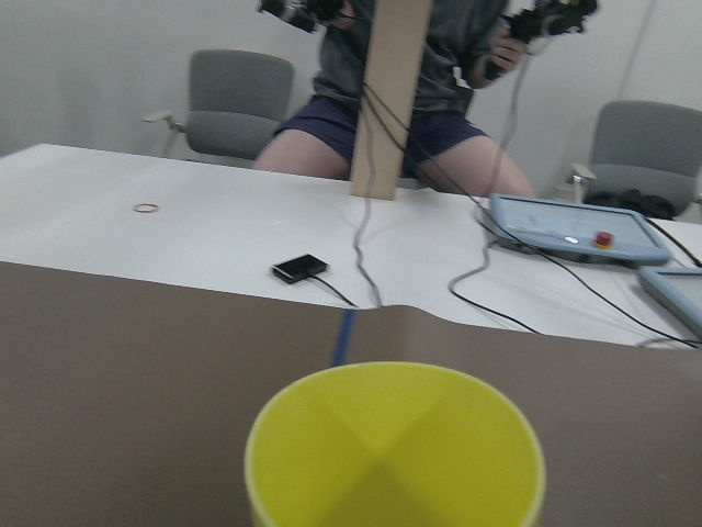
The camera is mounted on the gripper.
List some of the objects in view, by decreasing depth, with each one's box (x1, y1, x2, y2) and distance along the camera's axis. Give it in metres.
- wooden board: [351, 0, 433, 200], 0.842 m
- red button: [593, 232, 614, 249], 0.794 m
- small black box: [272, 254, 328, 284], 0.692 m

